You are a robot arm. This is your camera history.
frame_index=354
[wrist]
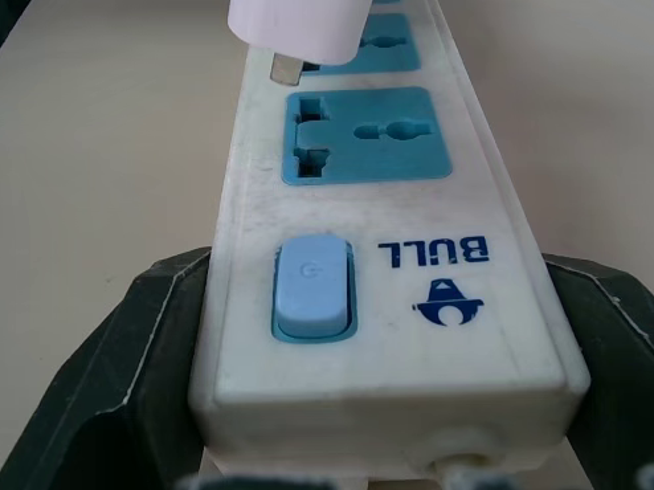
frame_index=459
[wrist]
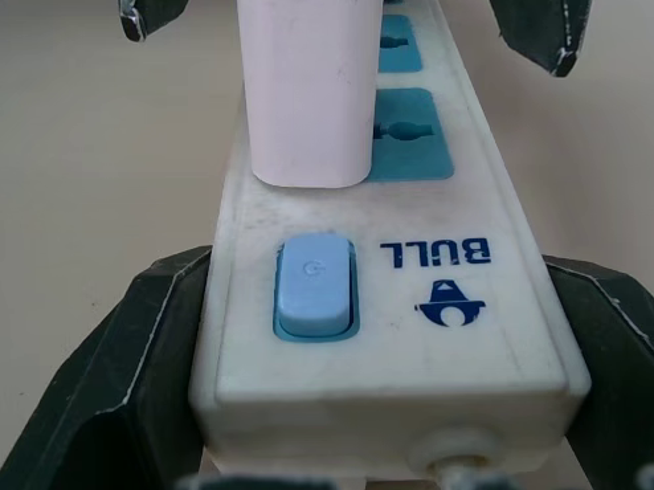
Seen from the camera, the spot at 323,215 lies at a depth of 93 mm.
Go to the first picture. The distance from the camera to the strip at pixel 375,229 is 86 mm.
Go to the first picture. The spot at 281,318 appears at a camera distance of 73 mm.
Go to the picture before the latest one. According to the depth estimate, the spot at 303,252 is 79 mm from the camera.
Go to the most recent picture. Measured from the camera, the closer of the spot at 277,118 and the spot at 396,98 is the spot at 277,118.
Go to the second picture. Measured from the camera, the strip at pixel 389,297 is 81 mm away.
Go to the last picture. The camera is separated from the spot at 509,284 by 82 mm.
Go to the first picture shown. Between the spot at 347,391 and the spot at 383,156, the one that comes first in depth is the spot at 347,391.
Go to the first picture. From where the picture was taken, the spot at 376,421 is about 71 mm away.
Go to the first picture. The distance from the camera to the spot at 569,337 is 72 mm.
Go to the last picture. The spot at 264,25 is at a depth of 78 mm.
